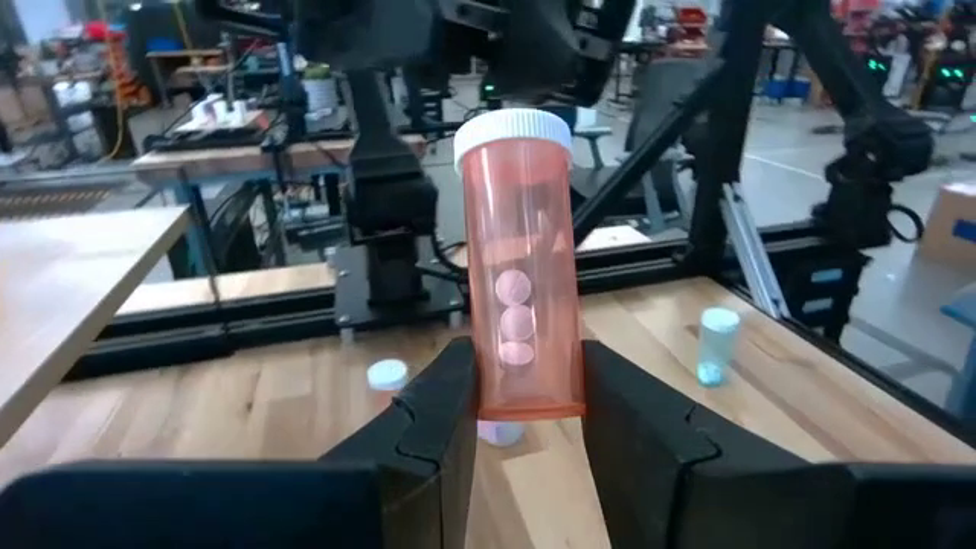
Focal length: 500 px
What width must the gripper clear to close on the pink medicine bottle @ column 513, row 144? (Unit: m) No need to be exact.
0.02 m
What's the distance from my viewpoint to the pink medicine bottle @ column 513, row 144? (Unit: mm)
107 mm
